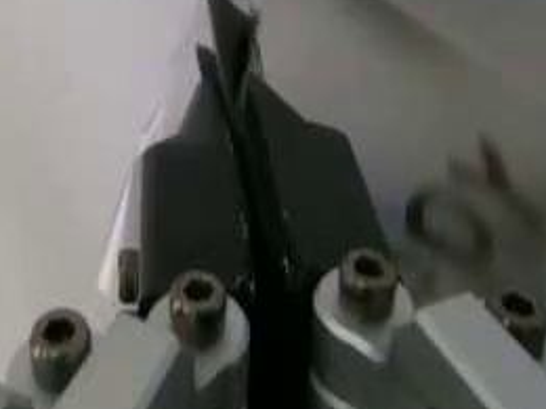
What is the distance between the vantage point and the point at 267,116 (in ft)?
0.407

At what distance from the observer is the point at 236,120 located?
126mm

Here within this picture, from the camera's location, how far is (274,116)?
4.91 inches

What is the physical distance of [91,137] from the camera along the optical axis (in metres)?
0.342

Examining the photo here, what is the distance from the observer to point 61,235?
401 millimetres

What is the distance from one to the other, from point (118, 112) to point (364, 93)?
126 millimetres

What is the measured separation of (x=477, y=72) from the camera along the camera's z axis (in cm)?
23.1

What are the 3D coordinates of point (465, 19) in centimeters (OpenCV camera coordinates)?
(5.6, -4.2, 21.3)

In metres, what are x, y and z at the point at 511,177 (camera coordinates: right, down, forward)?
(0.077, -0.008, 0.242)

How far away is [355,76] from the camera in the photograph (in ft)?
0.824

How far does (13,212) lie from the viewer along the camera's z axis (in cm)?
41.9

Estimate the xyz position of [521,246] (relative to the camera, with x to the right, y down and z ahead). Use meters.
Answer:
(0.083, 0.010, 0.251)

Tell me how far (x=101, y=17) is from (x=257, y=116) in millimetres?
194

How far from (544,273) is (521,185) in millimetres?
26

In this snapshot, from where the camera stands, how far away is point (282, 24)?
0.252 meters
